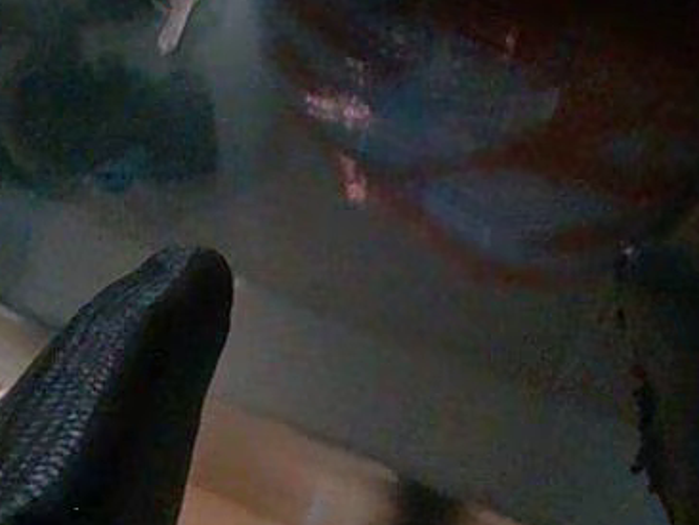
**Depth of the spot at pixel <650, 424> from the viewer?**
96 mm

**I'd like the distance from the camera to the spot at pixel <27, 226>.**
243 mm

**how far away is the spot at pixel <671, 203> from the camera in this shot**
231 mm

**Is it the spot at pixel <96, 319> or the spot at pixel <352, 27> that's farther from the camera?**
the spot at pixel <352, 27>

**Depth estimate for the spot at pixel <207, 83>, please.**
259 mm

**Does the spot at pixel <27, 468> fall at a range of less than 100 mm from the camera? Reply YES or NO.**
YES

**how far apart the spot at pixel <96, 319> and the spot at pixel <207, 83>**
194 mm

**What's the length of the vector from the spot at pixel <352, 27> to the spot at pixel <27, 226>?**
126 mm

